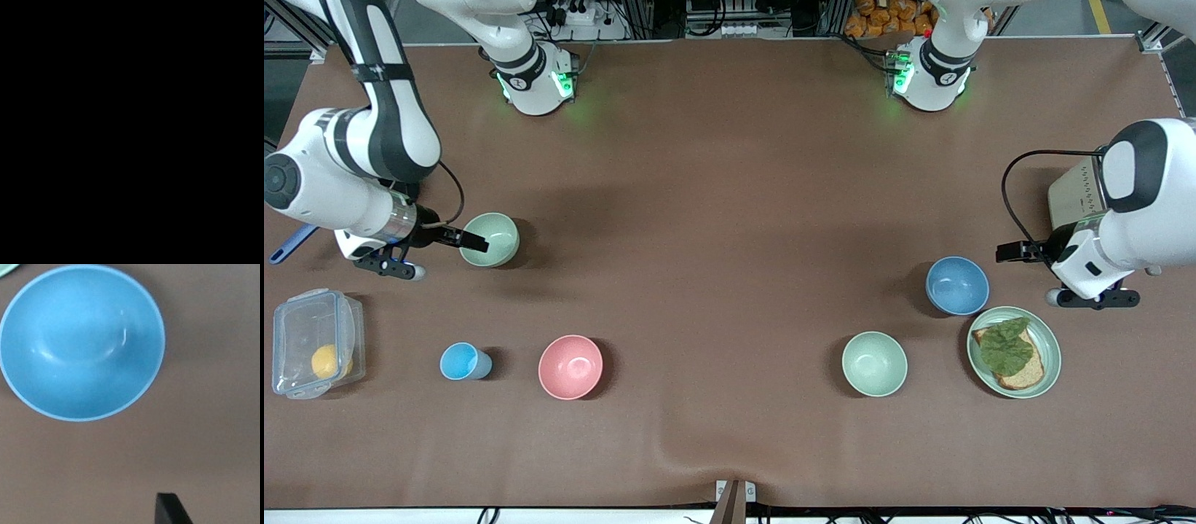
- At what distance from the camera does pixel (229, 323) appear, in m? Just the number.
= 0.396
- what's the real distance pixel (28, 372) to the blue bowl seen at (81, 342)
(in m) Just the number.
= 0.057
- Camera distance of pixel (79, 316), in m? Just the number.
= 0.354
